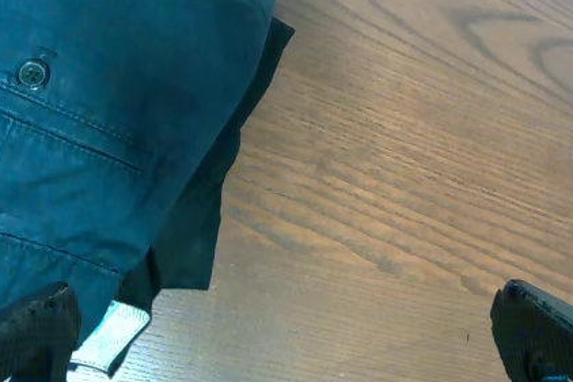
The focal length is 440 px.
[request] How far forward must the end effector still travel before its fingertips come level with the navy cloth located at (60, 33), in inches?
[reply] Along where the gripper points, the separation between its tips and the navy cloth located at (60, 33) is 5.9in.
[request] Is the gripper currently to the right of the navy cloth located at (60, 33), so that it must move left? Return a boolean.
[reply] true
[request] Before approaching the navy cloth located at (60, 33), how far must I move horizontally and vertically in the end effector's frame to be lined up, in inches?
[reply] To center the navy cloth located at (60, 33) on the tool axis, the gripper moves 4.4in to the left and 1.1in up.
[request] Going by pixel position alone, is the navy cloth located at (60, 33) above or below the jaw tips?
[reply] In the image, the navy cloth located at (60, 33) is above the jaw tips.
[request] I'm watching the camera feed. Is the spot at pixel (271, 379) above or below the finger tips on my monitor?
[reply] The spot at pixel (271, 379) appears below the finger tips in the image.
